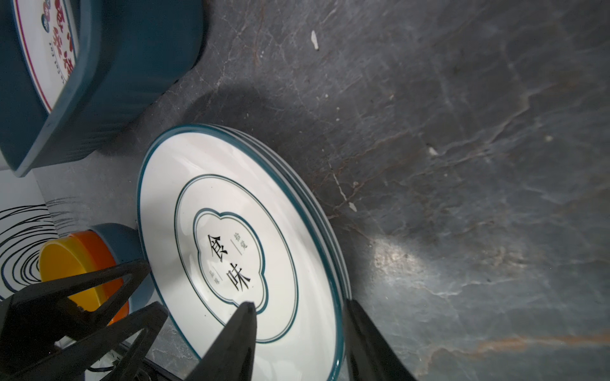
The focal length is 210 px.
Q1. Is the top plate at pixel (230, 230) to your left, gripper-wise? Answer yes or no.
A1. yes

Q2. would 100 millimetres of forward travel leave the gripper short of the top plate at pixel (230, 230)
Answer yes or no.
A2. no

